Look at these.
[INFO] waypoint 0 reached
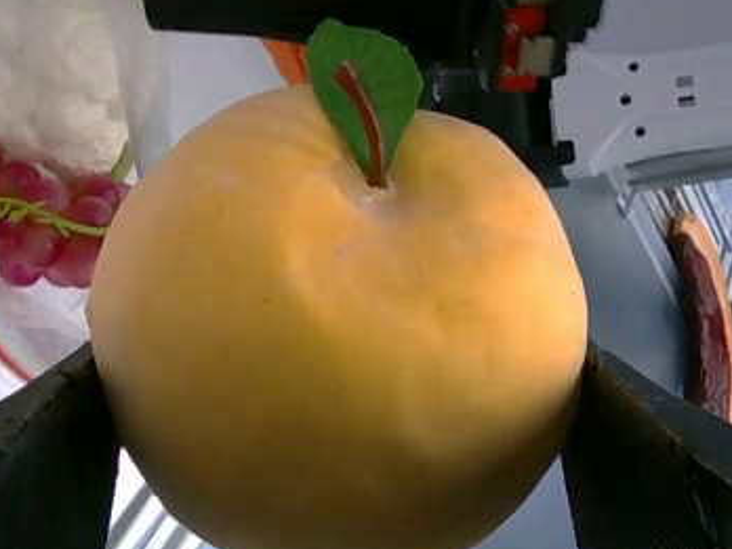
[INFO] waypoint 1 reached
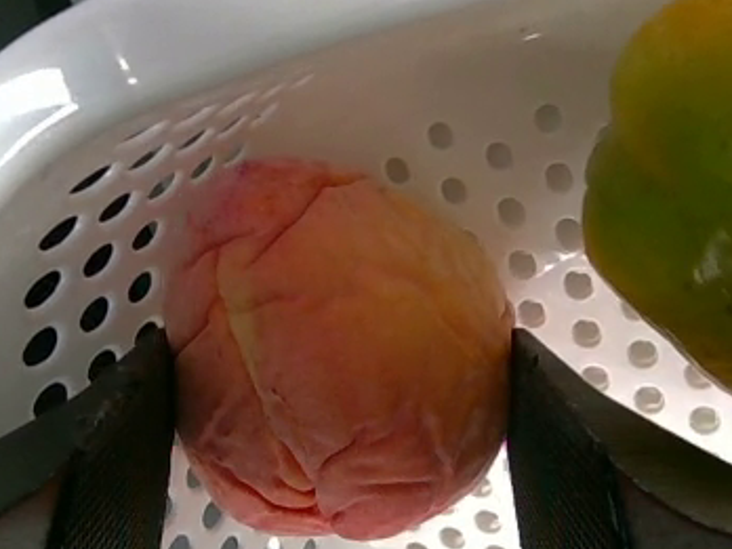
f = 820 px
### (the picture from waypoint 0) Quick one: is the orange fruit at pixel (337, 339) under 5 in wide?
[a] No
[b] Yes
[b]

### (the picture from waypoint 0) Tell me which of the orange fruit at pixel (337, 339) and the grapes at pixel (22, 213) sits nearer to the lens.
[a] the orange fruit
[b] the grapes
[a]

